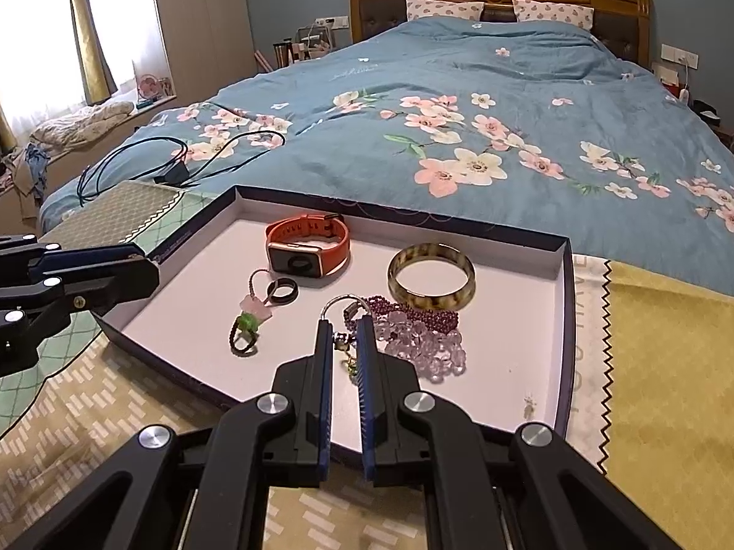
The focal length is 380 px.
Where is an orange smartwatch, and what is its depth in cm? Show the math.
Location: (289, 257)
Opposite edges: (266, 245), (349, 245)
Apparent span = 349 - 266 = 83 px
Actual span ≈ 6.1 cm
Distance = focal length * actual span / apparent span = 380 * 6.1 / 83 = 27.9 cm
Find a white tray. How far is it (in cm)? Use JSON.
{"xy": [519, 321], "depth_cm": 22.2}
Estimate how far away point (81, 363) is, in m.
0.224
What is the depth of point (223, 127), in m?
0.951
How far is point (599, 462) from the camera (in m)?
0.136
